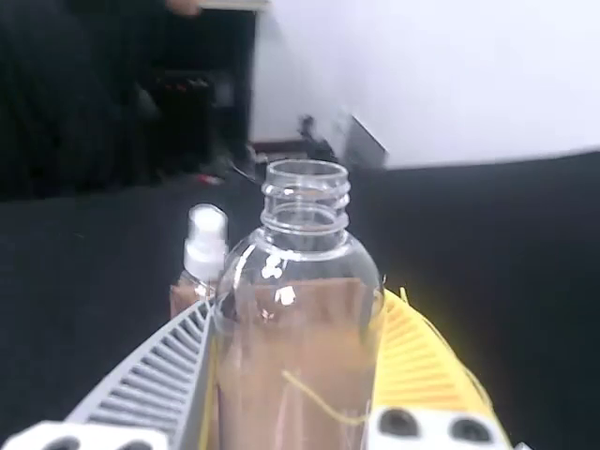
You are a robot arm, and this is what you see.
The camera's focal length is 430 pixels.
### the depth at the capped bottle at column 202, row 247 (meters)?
0.239

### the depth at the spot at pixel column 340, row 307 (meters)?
0.098

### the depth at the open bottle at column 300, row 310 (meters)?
0.096

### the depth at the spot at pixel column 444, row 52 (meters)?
1.018

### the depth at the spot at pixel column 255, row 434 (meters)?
0.103

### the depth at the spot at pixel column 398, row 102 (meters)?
1.255

